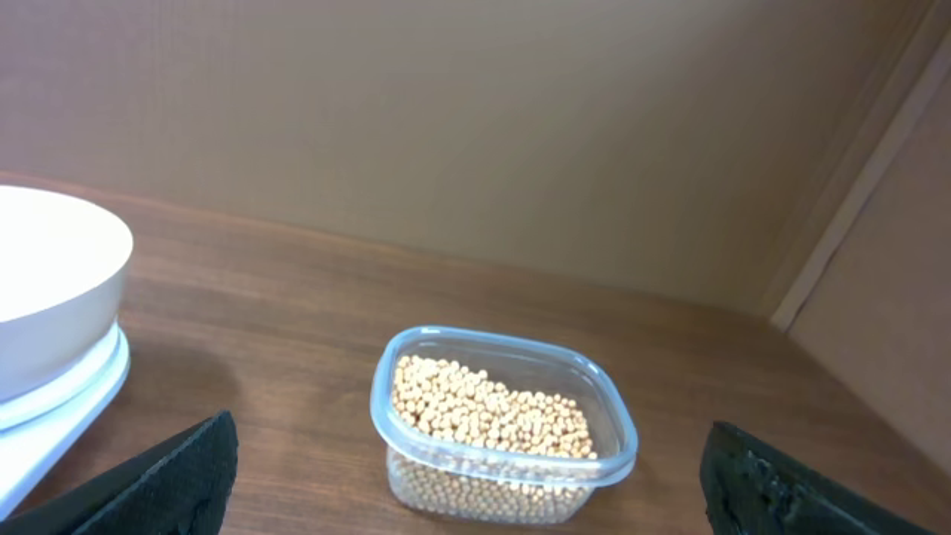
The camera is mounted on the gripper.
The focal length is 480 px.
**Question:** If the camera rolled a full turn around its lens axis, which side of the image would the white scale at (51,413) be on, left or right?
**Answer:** left

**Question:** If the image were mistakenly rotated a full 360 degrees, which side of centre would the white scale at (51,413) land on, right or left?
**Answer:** left

